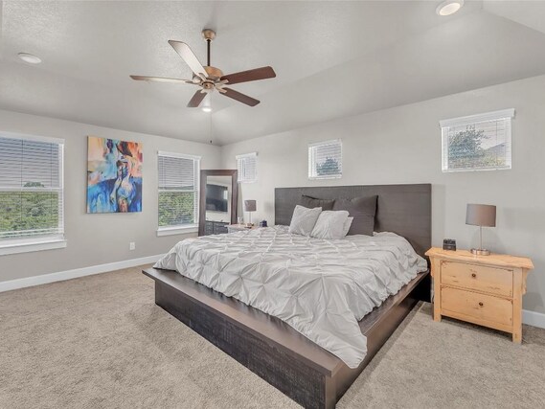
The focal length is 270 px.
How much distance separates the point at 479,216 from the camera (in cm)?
272

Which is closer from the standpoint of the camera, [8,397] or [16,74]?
[8,397]

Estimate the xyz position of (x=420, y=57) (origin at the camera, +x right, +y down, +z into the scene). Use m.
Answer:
(1.56, -1.55, 2.88)

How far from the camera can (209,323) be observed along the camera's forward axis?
240 centimetres

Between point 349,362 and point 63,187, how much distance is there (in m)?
4.63

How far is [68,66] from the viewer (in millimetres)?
3067

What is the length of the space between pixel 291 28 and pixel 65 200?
4.10 metres

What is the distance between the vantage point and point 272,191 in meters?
5.30

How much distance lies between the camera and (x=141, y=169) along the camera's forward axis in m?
4.94

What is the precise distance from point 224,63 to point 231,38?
46 cm

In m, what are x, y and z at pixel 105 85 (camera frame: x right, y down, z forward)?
(-2.32, -1.65, 3.67)

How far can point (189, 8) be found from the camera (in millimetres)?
2255

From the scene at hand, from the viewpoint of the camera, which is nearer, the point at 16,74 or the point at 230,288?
the point at 230,288

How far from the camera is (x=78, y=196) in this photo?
4.26m

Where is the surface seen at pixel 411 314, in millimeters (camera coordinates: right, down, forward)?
(1541, 1227, 3027)

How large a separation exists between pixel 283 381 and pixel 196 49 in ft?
10.4

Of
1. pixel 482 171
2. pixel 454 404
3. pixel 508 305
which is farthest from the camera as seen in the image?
pixel 482 171

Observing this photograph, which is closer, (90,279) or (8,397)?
(8,397)

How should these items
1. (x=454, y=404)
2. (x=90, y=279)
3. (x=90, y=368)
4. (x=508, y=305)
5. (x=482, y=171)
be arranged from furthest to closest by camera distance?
(x=90, y=279) > (x=482, y=171) > (x=508, y=305) > (x=90, y=368) > (x=454, y=404)

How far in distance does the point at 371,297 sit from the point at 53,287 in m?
4.24

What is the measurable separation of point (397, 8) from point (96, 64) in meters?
3.17

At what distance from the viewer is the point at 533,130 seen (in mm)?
2797

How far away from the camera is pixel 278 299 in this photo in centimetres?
203
